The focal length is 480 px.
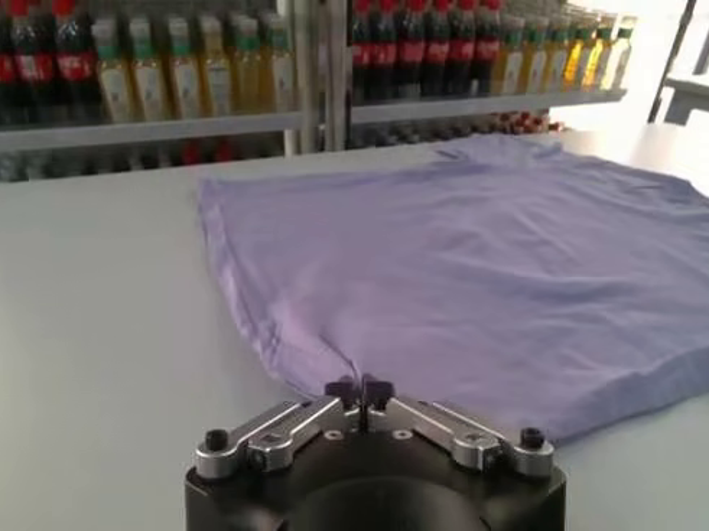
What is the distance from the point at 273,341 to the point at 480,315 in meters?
0.152

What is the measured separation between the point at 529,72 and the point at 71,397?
4.426ft

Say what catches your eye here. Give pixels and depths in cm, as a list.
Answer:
- shirt [503,259]: 42.3 cm

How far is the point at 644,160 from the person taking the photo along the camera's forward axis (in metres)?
0.690

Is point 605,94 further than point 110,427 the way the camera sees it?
Yes

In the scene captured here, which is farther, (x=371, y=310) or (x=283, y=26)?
(x=283, y=26)

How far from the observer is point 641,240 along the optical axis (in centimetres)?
47.6

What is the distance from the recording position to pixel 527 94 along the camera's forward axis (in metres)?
1.316

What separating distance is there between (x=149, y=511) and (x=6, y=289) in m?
0.250

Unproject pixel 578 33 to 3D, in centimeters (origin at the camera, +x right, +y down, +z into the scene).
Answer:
(59.8, -61.9, 131.0)

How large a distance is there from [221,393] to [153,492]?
6.9 centimetres

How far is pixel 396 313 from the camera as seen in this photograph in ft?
1.153

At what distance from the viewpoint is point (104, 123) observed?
0.985 meters

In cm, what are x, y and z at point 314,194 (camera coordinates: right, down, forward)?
(-4.5, -7.8, 52.2)

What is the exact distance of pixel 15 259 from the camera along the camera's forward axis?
1.311ft

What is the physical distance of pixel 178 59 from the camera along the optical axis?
99.6cm

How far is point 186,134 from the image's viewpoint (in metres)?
1.050

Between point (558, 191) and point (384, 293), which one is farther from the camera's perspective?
point (558, 191)
